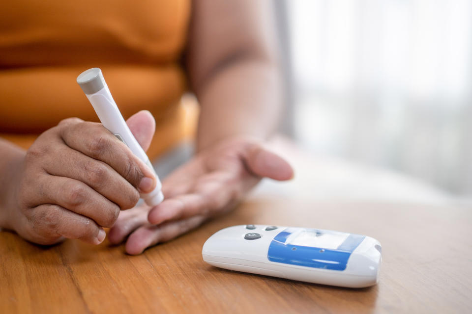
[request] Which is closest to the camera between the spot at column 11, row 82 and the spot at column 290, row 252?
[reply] spot at column 290, row 252
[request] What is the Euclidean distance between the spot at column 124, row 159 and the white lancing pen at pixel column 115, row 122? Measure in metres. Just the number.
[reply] 0.024
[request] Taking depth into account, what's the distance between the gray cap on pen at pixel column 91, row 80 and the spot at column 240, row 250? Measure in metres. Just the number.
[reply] 0.138
